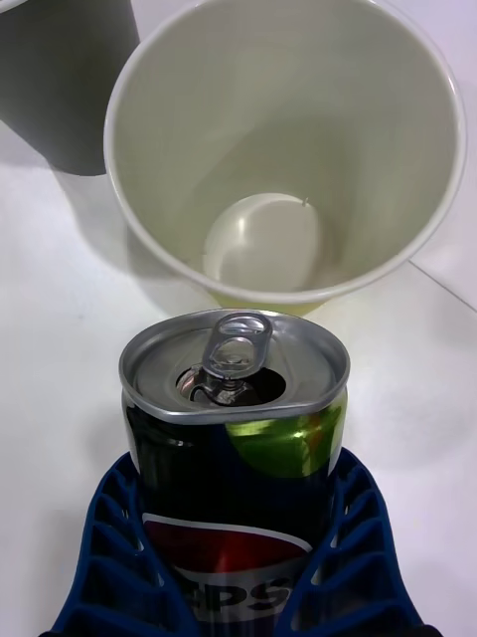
Point x=351, y=380 sits 42 cm from the camera.
The distance from point x=217, y=194 to point x=351, y=380 is 24 cm.
Comparing point x=296, y=123 with point x=299, y=198, the object at greater depth is point x=299, y=198.
Point x=282, y=228 has a depth from the camera of 45 cm.
